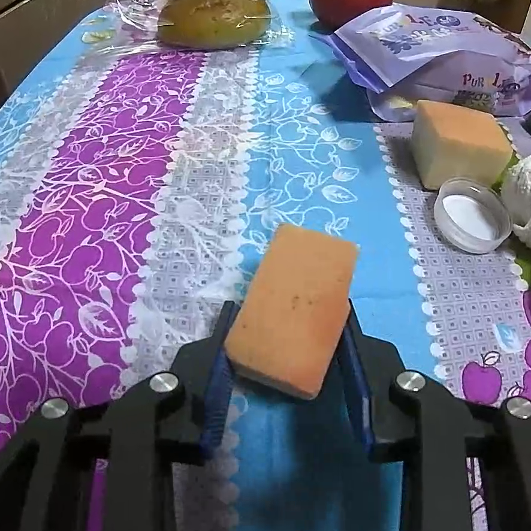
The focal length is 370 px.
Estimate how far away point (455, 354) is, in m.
0.126
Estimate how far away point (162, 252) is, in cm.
14.7
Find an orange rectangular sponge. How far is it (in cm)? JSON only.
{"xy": [293, 316], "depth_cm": 9.9}
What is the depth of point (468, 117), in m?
0.172
